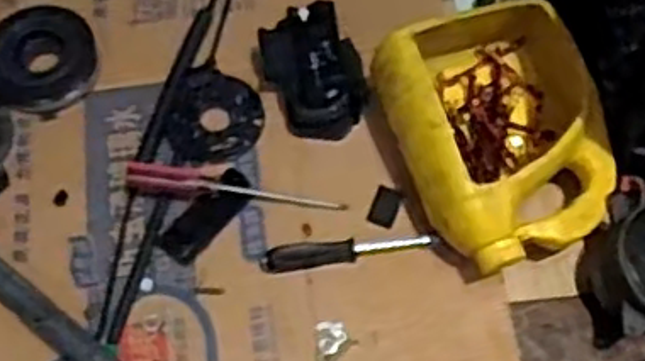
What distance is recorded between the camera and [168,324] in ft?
2.790

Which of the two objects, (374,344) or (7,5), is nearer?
(374,344)

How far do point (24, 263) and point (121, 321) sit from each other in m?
0.108

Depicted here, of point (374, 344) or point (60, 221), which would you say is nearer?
point (374, 344)

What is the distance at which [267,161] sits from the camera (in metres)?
0.914

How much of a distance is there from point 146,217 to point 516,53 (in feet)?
1.303

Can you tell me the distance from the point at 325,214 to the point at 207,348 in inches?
6.33

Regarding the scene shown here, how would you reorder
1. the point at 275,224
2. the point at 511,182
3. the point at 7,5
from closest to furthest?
the point at 511,182 → the point at 275,224 → the point at 7,5

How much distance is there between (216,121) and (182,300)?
7.24 inches

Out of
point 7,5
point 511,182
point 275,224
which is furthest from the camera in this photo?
point 7,5

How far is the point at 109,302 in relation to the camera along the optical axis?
866mm

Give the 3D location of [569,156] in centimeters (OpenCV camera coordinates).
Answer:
(21.9, -2.1, 83.6)

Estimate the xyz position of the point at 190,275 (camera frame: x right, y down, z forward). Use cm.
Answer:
(-11.9, 8.6, 87.0)

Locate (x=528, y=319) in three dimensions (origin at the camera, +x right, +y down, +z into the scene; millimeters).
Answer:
(186, 126, 858)

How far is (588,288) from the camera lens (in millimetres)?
858

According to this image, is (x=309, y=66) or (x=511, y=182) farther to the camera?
(x=309, y=66)

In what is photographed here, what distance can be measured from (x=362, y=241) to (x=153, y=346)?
0.677 ft

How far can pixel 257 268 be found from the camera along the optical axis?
86.4 cm

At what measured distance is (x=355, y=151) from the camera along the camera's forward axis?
0.912m

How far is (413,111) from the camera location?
0.824 m

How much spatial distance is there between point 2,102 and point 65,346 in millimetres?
287

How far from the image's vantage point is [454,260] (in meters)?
0.859

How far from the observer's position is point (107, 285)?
2.873ft
